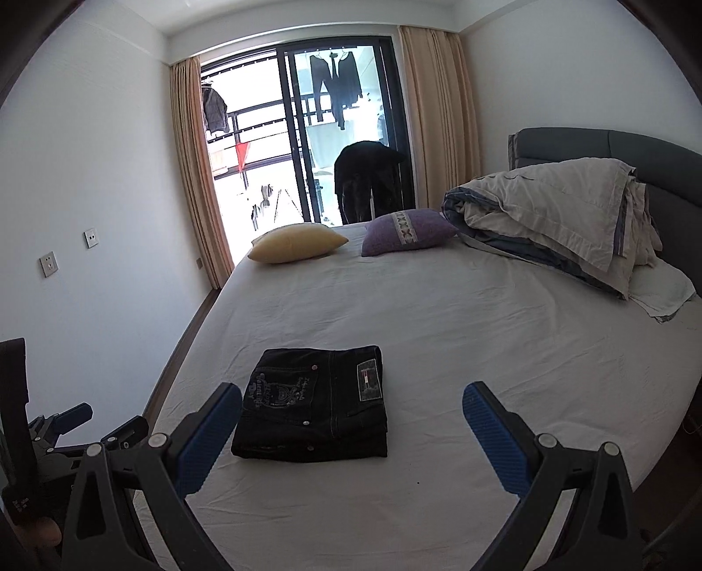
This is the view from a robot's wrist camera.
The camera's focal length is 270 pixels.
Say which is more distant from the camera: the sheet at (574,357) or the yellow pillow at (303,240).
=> the yellow pillow
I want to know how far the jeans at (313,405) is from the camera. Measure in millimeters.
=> 413 mm
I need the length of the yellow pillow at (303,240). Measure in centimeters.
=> 39 cm
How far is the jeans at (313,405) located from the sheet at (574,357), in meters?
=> 0.57 m
